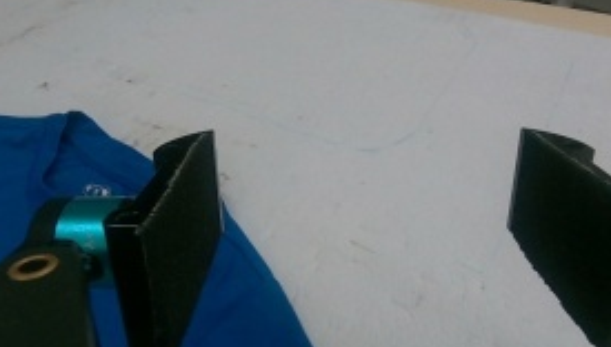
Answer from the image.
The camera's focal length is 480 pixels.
Operator: Given the point at 609,170 and the point at 534,241, return the one farther from the camera.
Robot: The point at 609,170, by depth.
Operator: What's the depth to the point at 196,103?
Robot: Roughly 35.4 centimeters from the viewpoint.
Operator: Estimate depth: the point at 314,81.
Robot: 35.9 centimeters from the camera.
